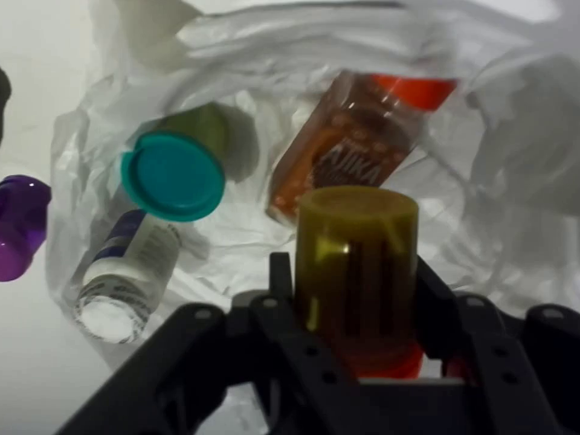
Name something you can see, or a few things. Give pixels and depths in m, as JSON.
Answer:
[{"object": "red-lidded tub", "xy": [357, 259], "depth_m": 0.131}]

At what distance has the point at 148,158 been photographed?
206 millimetres

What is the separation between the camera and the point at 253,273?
31.7 cm

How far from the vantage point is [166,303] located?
34.0 centimetres

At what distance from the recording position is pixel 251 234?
29.5 cm

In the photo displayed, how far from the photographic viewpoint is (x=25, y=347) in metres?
0.425

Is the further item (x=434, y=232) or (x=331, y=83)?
(x=434, y=232)

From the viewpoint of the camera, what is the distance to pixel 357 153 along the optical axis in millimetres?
215

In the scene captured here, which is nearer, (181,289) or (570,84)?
(570,84)

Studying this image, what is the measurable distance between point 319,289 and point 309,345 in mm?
37

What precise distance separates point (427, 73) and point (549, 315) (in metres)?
0.114

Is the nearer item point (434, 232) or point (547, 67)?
point (547, 67)

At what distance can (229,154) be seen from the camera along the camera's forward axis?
26.0cm

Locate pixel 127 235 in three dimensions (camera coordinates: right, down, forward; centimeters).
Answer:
(-9.5, 1.1, 25.5)

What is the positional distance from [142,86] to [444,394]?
0.521 ft

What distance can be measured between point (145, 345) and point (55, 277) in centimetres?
15.9

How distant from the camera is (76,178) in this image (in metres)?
0.215

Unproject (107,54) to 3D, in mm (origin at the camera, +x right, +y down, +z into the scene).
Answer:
(-97, -86, 230)
